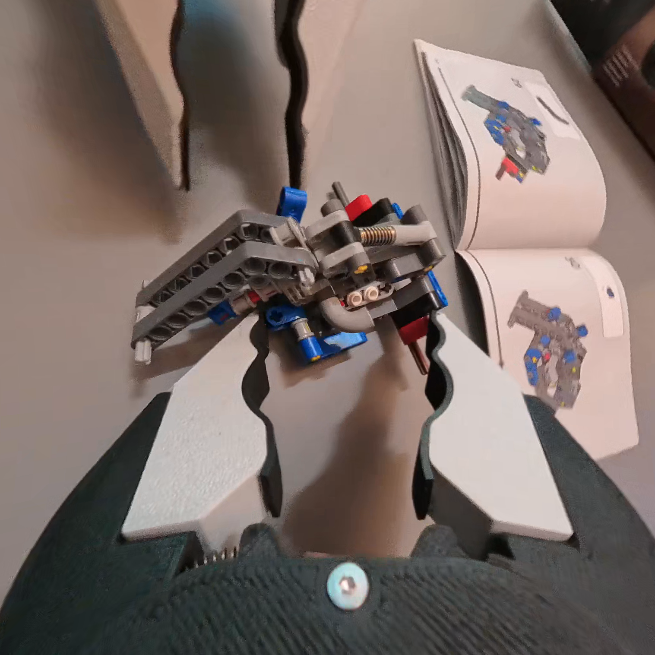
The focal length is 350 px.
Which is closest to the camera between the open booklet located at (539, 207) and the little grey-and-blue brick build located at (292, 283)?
the little grey-and-blue brick build
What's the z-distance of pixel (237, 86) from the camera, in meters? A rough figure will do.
0.18 meters
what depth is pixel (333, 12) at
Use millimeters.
117 millimeters
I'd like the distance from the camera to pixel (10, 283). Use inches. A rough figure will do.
5 inches
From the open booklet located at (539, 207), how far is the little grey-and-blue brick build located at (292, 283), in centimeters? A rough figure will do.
16 centimeters
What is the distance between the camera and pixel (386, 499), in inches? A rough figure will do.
6 inches
